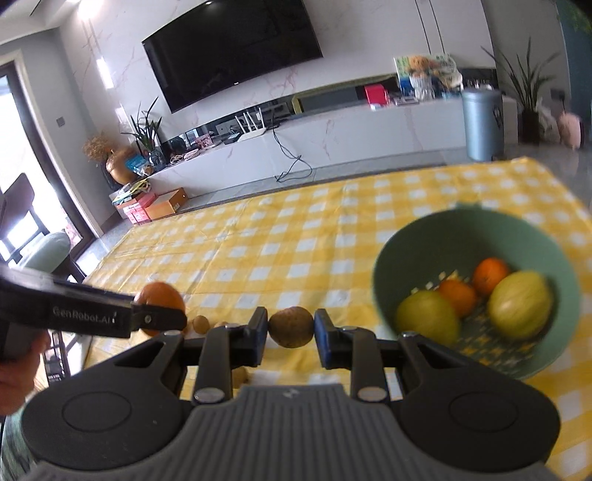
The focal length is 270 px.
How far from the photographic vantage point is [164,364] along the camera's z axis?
6.7cm

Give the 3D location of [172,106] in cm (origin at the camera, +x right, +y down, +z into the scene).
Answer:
(-92.5, -110.3, 181.0)

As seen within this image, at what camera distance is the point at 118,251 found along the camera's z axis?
27.72 inches

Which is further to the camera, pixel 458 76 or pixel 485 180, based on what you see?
pixel 458 76

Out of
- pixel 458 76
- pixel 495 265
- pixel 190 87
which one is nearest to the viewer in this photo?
pixel 495 265

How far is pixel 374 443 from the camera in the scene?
0.040 m

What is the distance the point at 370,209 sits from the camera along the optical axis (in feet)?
1.509

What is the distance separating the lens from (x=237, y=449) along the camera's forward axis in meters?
0.040

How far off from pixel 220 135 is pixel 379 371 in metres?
2.231

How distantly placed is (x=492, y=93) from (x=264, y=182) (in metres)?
1.547

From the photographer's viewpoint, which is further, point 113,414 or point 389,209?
point 389,209

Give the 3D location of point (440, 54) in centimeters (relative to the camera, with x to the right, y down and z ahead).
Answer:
(95.6, -125.0, 126.9)

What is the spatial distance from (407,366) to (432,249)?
23.8 centimetres

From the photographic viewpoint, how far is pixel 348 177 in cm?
155.3

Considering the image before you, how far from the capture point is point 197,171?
196.9cm

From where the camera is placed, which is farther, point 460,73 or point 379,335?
point 460,73

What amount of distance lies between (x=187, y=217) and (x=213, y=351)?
682mm

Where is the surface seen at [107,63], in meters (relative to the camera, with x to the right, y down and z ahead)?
(-1.679, -1.683, 1.669)

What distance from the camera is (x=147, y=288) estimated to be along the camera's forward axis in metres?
0.197

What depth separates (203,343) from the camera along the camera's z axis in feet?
0.287

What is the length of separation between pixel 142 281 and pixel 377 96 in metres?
1.676

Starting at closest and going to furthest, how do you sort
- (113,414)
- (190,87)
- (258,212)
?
(113,414) < (258,212) < (190,87)

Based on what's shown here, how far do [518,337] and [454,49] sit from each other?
6.372 feet
